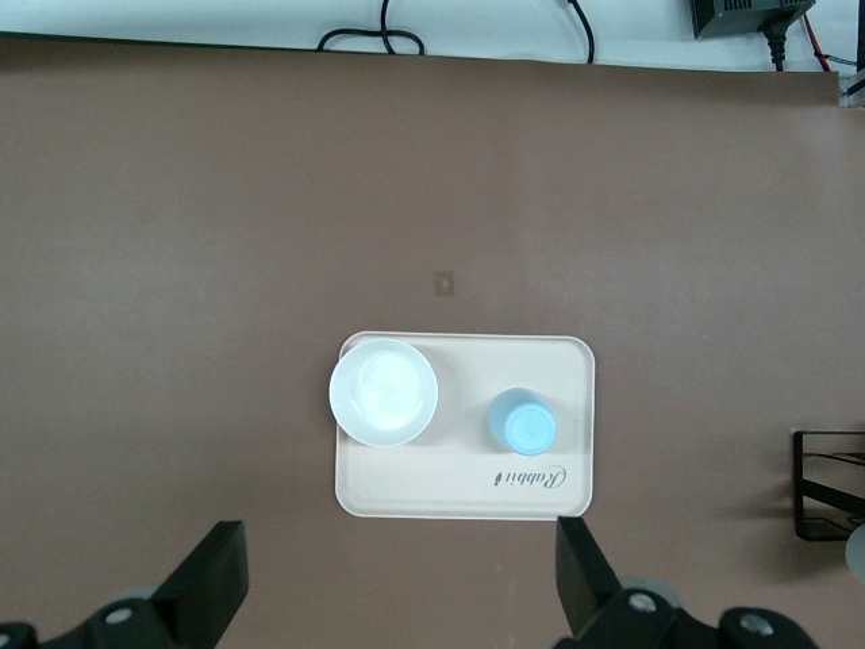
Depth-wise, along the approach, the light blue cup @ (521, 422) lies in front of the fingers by 378 millimeters.
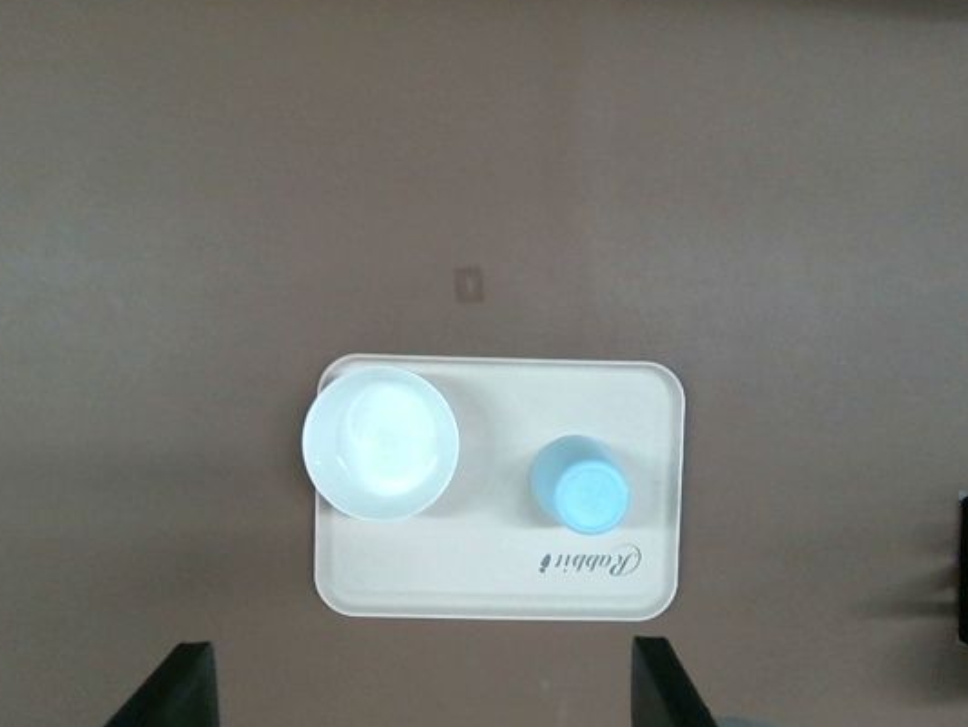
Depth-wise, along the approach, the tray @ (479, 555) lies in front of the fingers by 423 millimeters.
